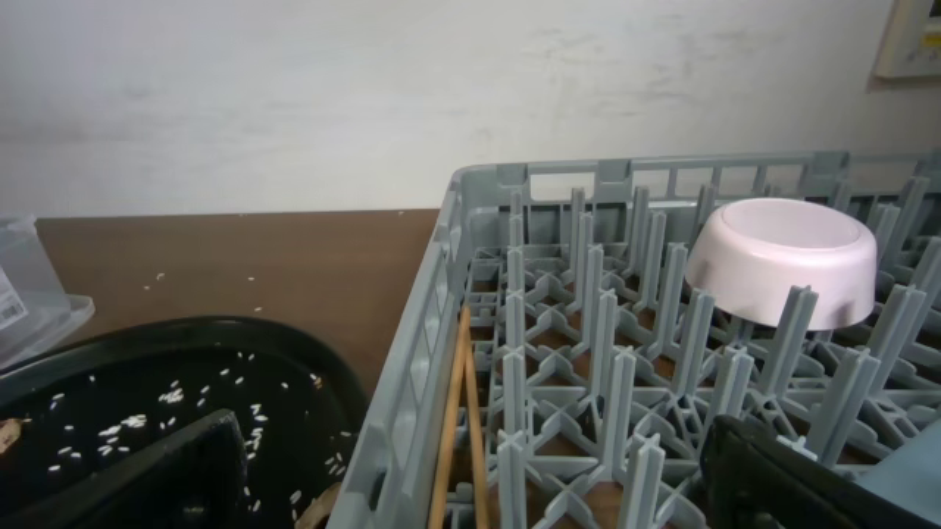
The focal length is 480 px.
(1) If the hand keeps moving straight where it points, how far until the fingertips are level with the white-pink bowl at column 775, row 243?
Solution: Looks like 209 millimeters.
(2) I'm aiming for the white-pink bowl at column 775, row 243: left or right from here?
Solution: From what I can see, right.
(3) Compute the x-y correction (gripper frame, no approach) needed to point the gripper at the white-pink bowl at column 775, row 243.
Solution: It's 196 millimeters right and 43 millimeters down.
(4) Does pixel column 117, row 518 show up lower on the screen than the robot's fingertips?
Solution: Yes.
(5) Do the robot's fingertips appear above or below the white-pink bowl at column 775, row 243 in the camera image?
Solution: In the camera image, the robot's fingertips are below the white-pink bowl at column 775, row 243.
